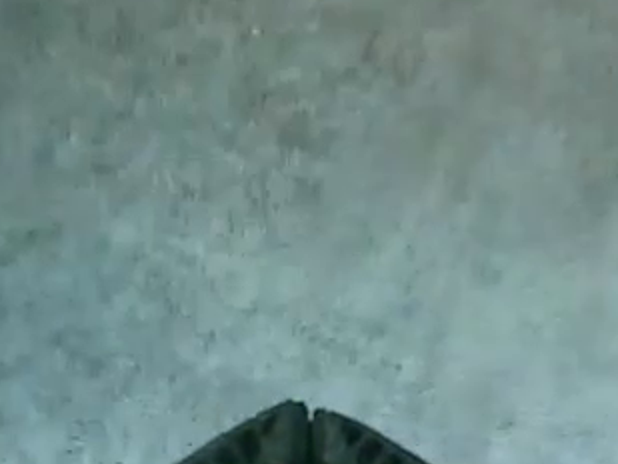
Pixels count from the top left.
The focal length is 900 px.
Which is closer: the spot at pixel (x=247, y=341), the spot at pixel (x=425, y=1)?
spot at pixel (x=247, y=341)
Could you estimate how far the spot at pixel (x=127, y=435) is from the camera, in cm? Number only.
18
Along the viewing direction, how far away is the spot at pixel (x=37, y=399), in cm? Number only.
18
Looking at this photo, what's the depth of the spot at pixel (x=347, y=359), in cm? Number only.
19
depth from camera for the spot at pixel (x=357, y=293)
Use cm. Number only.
19
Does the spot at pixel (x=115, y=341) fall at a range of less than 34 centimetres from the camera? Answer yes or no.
Yes.
